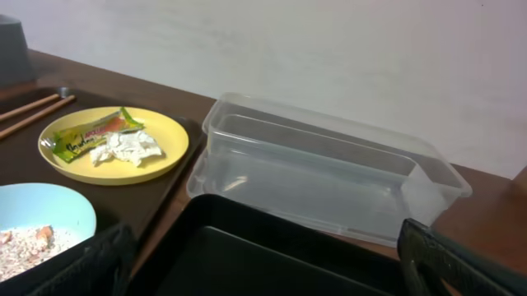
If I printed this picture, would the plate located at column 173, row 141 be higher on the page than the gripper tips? Yes.
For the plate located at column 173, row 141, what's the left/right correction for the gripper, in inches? Left 5.4 in.
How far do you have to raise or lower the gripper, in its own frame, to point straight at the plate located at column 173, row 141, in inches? Down 3.6 in.
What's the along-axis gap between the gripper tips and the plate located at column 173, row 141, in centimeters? 30.5 cm.
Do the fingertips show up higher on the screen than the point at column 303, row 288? Yes.
